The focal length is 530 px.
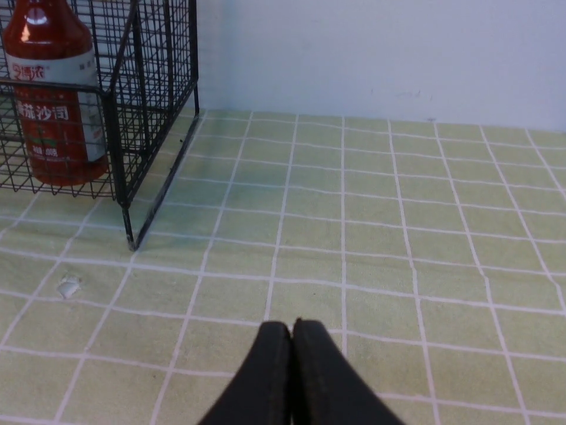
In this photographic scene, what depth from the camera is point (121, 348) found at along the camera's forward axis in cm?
31.3

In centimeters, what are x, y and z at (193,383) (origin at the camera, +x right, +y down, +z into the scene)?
(-5.0, 9.5, 29.7)

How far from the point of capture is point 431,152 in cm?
54.5

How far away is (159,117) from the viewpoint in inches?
18.26

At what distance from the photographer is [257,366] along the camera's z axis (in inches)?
3.67

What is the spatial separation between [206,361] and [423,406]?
0.408ft

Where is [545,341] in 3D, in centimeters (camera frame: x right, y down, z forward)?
(16.6, 8.1, 34.1)

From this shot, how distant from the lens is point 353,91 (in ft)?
1.92

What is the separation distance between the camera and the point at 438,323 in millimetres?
347

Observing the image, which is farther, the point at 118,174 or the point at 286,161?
the point at 286,161

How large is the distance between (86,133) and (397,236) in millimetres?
243

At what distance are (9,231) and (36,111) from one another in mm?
104

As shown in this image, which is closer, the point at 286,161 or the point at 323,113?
the point at 286,161

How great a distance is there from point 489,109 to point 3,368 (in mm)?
520

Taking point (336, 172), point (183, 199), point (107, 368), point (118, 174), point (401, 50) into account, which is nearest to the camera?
point (107, 368)

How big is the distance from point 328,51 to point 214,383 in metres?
0.38

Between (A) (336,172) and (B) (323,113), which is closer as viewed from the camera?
(A) (336,172)

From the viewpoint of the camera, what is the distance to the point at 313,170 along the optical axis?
501 mm

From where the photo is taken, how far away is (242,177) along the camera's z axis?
0.48 m

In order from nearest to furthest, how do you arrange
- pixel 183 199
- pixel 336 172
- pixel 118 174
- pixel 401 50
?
1. pixel 118 174
2. pixel 183 199
3. pixel 336 172
4. pixel 401 50

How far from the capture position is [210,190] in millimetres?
460

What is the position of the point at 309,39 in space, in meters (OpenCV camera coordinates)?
(0.027, -0.177, 0.553)

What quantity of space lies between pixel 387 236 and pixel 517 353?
13.0 cm
